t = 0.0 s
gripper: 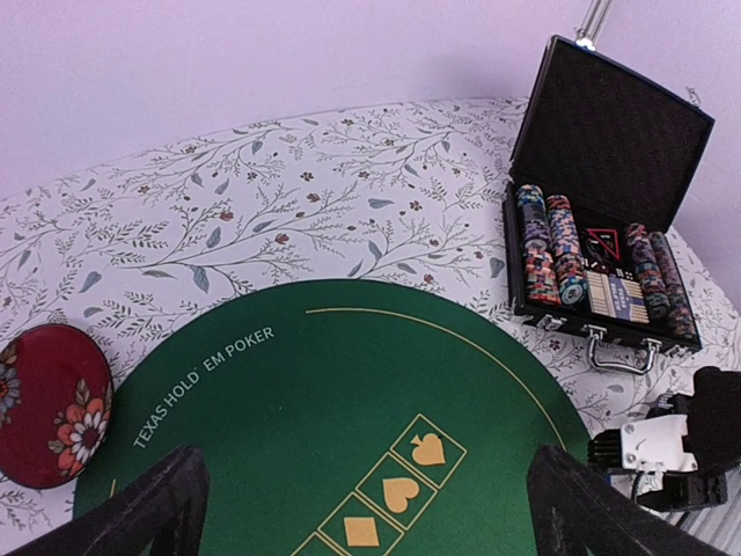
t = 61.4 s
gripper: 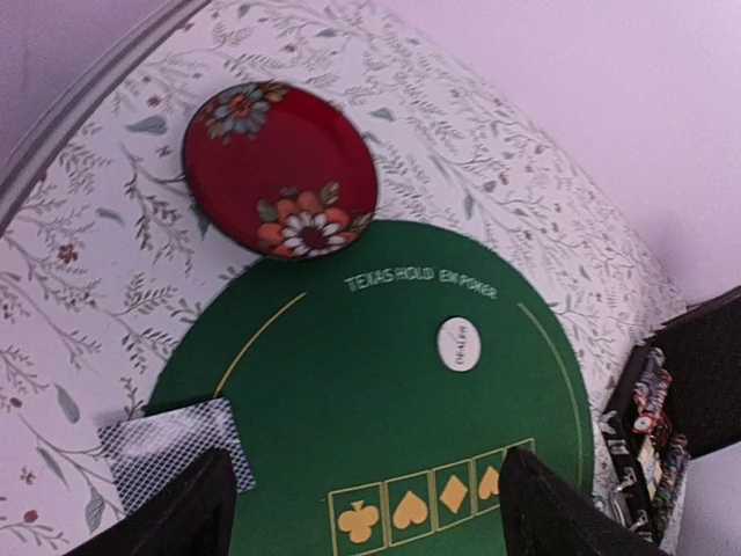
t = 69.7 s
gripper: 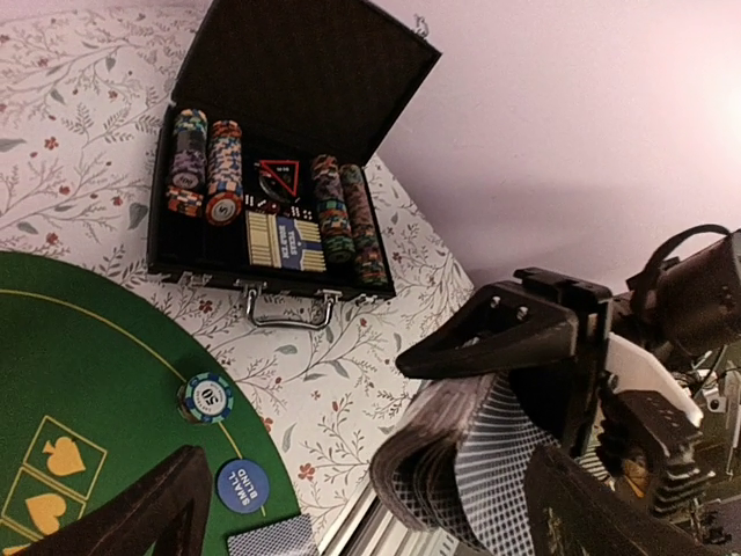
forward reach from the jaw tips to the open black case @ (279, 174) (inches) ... 16
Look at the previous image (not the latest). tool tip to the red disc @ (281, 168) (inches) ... 10
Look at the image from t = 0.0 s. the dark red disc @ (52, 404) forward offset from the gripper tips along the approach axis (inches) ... 5
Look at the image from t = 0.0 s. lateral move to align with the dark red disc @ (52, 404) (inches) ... left by 11
